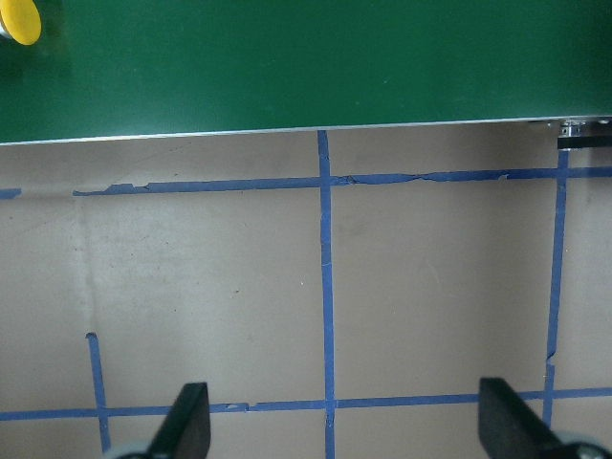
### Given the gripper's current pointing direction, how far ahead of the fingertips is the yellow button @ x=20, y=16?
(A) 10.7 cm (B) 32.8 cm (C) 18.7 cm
C

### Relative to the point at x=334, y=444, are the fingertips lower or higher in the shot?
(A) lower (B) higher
B

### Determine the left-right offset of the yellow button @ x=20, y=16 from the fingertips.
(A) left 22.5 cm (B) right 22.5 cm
A

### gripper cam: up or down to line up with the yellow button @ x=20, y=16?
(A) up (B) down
A

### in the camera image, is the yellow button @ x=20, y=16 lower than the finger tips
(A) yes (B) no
B

